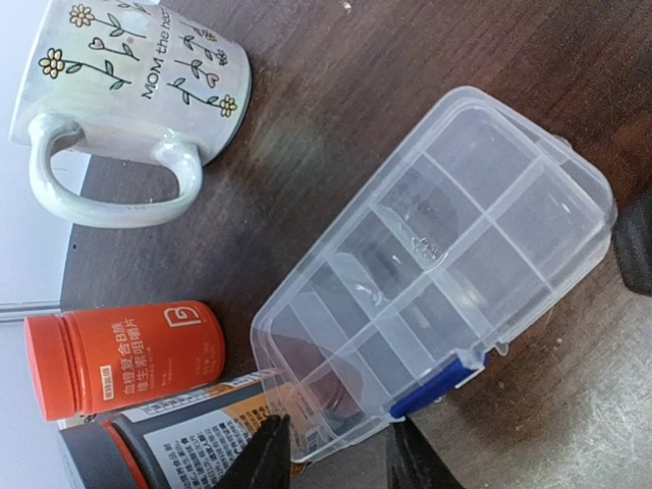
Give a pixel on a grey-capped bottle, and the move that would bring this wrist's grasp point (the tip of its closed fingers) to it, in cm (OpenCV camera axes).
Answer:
(173, 448), offset (-5.1, 0.7, -0.6)

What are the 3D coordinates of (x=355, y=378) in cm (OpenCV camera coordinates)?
(0.6, 3.6, 9.5)

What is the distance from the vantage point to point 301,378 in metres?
0.111

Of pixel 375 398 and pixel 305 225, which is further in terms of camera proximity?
pixel 305 225

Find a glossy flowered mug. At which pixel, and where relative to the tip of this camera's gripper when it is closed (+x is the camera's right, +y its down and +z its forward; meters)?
(132, 71), offset (-0.087, -0.131, 0.022)

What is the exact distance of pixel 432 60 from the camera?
11.9 centimetres

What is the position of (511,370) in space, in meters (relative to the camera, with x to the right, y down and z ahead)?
(0.062, 0.040, 0.104)

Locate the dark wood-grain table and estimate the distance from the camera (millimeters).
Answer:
(408, 61), 125 millimeters

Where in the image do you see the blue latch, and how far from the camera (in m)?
(438, 382), 0.075 m

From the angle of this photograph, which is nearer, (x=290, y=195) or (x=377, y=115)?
(x=377, y=115)

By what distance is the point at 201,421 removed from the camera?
0.336 ft

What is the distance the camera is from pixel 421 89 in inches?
4.82

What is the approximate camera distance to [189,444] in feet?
0.301

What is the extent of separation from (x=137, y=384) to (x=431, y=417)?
134 millimetres

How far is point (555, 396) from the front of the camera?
0.094m

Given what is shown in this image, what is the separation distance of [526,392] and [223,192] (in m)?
0.178

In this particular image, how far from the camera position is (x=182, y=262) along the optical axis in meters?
0.213

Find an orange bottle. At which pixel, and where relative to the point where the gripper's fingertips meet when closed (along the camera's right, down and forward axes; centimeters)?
(122,357), offset (-9.9, -0.6, 4.0)

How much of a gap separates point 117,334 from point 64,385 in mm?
37

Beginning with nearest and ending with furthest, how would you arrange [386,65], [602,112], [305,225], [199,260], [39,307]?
1. [602,112]
2. [386,65]
3. [305,225]
4. [199,260]
5. [39,307]

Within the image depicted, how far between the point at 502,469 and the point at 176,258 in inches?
8.73

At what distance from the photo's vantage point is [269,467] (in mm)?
73
